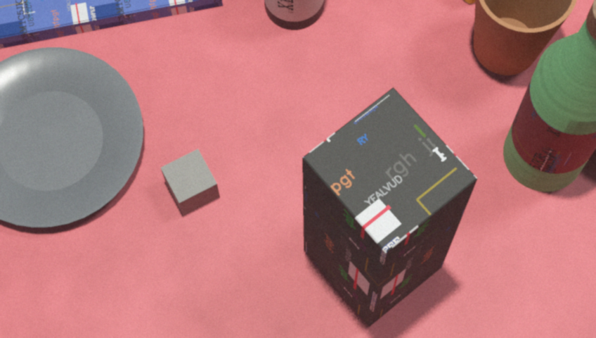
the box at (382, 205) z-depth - 0.669m.
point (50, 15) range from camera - 0.908m.
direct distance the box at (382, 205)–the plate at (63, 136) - 0.317m.
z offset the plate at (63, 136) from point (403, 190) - 0.218m.
